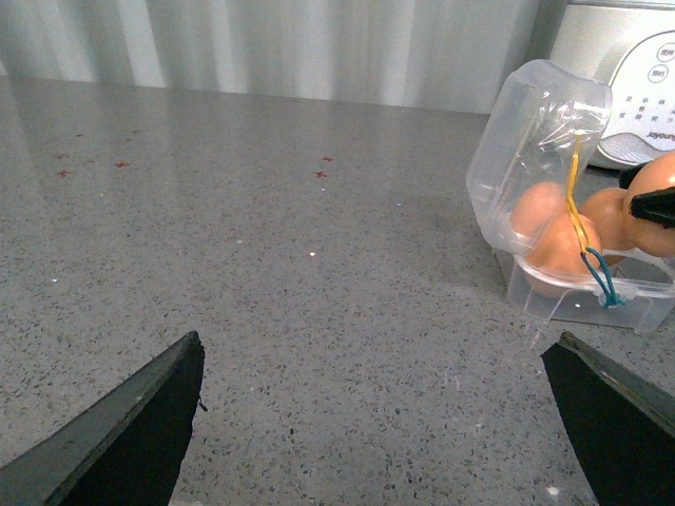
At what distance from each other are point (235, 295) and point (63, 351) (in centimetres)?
9.8

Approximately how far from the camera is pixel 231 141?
531mm

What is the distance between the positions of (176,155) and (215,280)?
0.254 meters

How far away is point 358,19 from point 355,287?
56.5 centimetres

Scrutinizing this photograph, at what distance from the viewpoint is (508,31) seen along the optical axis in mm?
664

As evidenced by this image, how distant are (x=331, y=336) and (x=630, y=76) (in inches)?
16.73

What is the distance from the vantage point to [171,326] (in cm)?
24.7

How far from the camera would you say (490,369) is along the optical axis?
0.231 meters

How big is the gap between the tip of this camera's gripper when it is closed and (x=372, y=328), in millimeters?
154

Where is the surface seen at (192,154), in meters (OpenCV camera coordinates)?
(-0.167, -0.121, 0.483)

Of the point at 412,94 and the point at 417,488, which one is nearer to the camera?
the point at 417,488

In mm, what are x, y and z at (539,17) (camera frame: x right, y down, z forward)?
(315, -377, 649)

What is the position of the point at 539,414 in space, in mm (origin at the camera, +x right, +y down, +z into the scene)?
(101, 77, 208)

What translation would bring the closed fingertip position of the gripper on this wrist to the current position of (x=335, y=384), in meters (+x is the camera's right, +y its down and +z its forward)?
(-0.010, 0.043, 0.115)

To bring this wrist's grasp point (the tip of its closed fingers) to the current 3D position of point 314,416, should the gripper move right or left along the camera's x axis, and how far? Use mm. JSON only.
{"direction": "left", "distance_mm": 20}

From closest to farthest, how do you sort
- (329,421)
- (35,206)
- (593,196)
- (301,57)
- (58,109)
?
(329,421), (593,196), (35,206), (58,109), (301,57)

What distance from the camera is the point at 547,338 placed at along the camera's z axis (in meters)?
0.254

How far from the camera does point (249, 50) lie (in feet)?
2.352

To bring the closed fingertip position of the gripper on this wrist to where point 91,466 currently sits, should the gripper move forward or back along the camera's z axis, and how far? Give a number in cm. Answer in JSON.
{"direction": "back", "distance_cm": 4.1}

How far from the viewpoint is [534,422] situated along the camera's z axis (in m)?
0.204

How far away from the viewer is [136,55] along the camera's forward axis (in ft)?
2.422

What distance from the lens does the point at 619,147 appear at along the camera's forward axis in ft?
1.520

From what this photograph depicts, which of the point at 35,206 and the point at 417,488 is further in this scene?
the point at 35,206

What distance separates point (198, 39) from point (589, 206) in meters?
0.682

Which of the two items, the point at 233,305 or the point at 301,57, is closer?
the point at 233,305

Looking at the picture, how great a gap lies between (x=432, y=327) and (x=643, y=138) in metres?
0.380

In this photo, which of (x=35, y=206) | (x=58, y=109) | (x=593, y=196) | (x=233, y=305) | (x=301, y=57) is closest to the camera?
(x=233, y=305)
